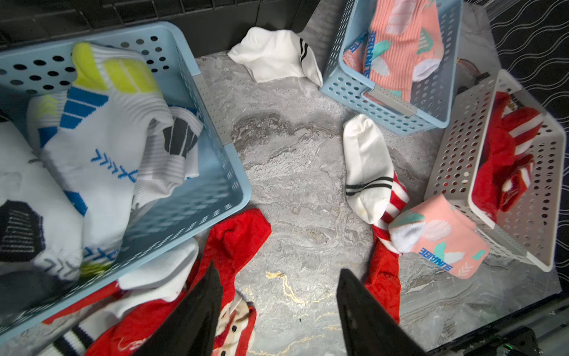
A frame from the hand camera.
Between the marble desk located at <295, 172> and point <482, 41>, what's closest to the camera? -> The marble desk located at <295, 172>
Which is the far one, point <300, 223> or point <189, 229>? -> Point <300, 223>
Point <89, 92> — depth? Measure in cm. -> About 19.6 centimeters
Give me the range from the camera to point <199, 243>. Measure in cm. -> About 27.0 centimeters
